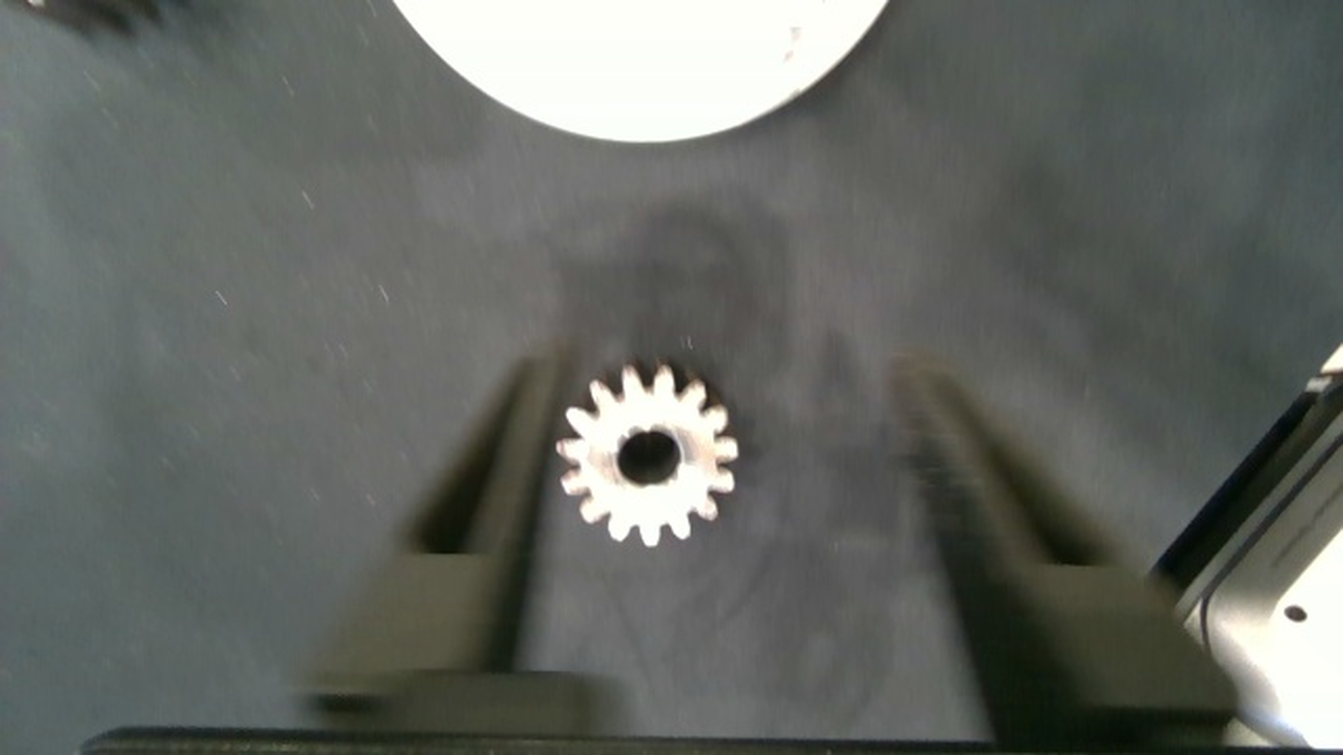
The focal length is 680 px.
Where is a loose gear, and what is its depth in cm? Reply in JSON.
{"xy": [647, 454], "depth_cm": 17.8}
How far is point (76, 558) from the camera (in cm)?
17.8
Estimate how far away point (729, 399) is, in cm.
18.3
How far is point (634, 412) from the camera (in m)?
0.17
